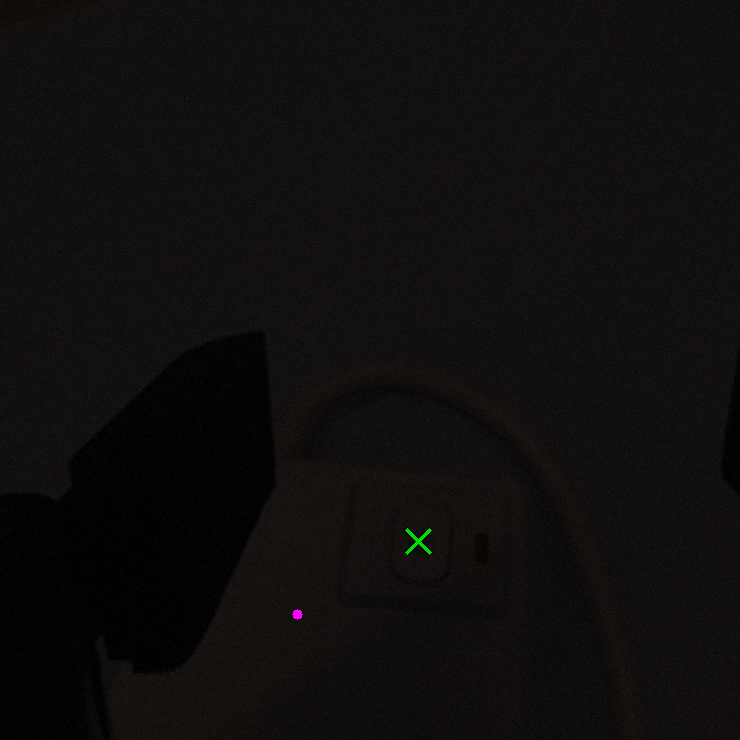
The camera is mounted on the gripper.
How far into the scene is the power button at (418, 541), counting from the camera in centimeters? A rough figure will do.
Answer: 15 centimetres.
